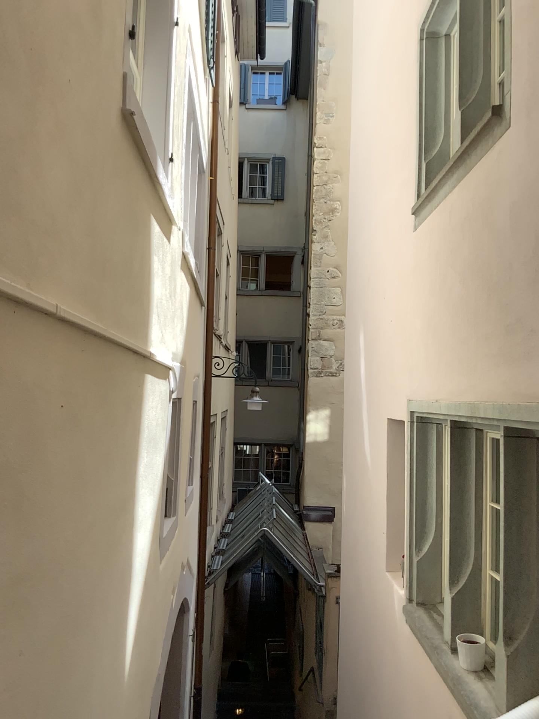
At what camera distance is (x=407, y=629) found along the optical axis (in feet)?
12.2

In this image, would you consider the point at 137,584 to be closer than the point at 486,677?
No

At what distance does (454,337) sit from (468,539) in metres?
1.06

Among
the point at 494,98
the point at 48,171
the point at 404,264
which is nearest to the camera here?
the point at 48,171

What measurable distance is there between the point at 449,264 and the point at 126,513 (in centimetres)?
212

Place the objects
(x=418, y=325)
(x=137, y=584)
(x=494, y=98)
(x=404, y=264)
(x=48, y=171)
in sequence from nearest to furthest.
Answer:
(x=48, y=171)
(x=494, y=98)
(x=137, y=584)
(x=418, y=325)
(x=404, y=264)

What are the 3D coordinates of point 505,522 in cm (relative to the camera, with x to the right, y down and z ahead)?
(99, 69, 252)

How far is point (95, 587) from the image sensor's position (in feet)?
7.45

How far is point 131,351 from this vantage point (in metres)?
2.71

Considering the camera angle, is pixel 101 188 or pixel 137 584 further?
pixel 137 584

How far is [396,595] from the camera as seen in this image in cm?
408

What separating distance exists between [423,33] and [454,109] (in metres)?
1.16

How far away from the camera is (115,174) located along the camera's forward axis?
2.31 meters

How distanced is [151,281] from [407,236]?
201cm

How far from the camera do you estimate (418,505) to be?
3.87 meters

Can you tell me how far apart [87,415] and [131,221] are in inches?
39.3

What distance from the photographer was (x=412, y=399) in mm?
3957

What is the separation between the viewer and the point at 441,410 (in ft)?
10.7

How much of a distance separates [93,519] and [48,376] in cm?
77

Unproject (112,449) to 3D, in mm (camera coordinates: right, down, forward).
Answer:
(-655, 380, 2471)

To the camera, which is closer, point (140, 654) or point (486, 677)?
point (486, 677)

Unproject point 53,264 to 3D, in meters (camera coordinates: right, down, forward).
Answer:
(-0.61, -0.26, 1.67)

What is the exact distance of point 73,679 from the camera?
2.01 m
